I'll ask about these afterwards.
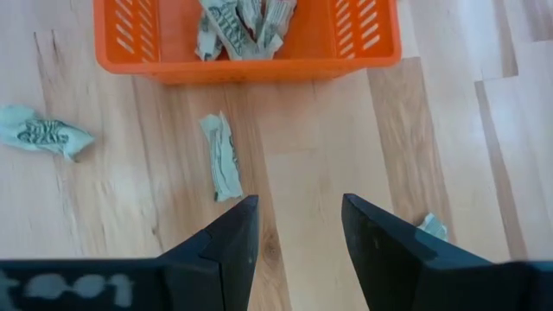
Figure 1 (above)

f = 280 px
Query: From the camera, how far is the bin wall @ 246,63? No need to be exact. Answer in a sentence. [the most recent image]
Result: Along the camera's viewing axis, the bin wall @ 246,63 is 14 cm out.
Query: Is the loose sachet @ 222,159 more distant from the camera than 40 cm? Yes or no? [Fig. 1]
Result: No.
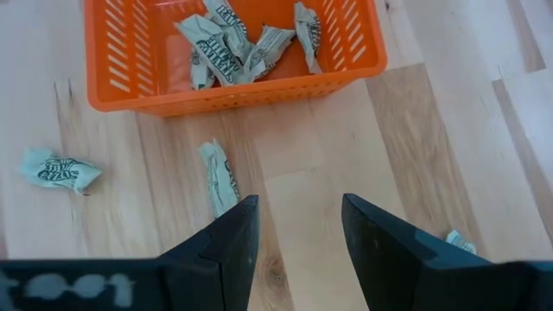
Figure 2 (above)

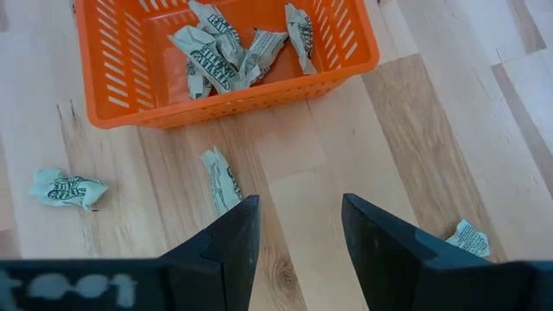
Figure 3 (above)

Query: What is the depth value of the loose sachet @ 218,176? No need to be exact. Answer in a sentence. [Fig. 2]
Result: Relative to the camera, the loose sachet @ 218,176 sits at a depth of 18 cm.
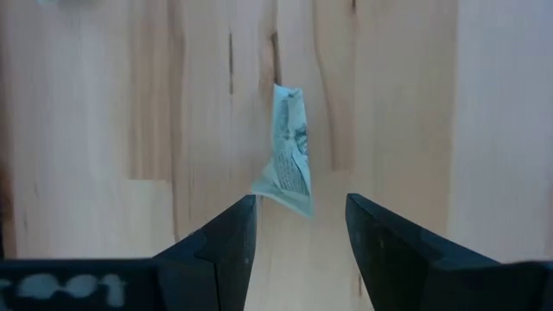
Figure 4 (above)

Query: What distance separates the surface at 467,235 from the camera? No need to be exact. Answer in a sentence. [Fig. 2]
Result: The distance between the lens and the surface at 467,235 is 19 cm.
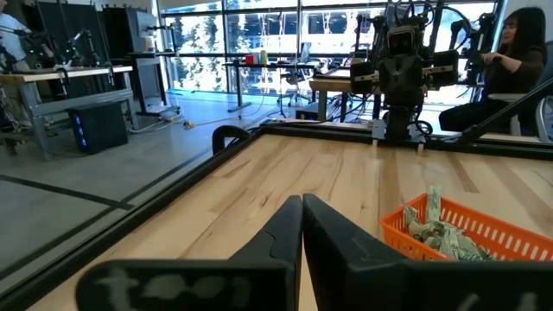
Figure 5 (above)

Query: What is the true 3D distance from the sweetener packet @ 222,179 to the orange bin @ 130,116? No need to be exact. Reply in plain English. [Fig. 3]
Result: Straight-line distance, the sweetener packet @ 222,179 to the orange bin @ 130,116: 6 cm.
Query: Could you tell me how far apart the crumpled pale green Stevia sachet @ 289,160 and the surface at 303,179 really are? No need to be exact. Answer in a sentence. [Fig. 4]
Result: The estimated distance from the surface at 303,179 to the crumpled pale green Stevia sachet @ 289,160 is 1 cm.
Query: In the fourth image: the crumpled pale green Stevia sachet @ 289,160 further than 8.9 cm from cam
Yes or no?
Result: Yes.
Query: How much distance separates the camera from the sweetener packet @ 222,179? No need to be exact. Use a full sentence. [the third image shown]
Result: The distance from the camera to the sweetener packet @ 222,179 comes out to 18 cm.
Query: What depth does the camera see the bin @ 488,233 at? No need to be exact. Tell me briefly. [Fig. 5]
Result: The camera is separated from the bin @ 488,233 by 32 cm.
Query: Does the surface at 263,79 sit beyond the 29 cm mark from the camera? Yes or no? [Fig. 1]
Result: No.
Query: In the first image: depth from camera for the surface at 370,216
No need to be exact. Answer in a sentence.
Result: Measured from the camera, the surface at 370,216 is 8 cm away.
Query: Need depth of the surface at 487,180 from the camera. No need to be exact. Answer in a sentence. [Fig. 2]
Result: Measured from the camera, the surface at 487,180 is 19 cm away.
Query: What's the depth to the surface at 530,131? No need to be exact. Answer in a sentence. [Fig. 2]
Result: From where the picture was taken, the surface at 530,131 is about 20 cm away.
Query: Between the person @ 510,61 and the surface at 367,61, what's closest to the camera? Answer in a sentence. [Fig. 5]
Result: When the person @ 510,61 and the surface at 367,61 are compared by distance to the camera, the closer is the surface at 367,61.
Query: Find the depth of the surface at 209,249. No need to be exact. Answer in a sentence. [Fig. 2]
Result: The camera is separated from the surface at 209,249 by 6 cm.
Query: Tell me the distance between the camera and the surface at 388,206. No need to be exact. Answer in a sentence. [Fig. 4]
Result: The surface at 388,206 lies at roughly 13 cm from the camera.
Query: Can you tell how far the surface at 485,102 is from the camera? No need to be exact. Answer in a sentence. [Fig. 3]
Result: The surface at 485,102 appears at a camera distance of 20 cm.
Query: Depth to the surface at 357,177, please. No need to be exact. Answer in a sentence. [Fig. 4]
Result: The camera is separated from the surface at 357,177 by 13 cm.
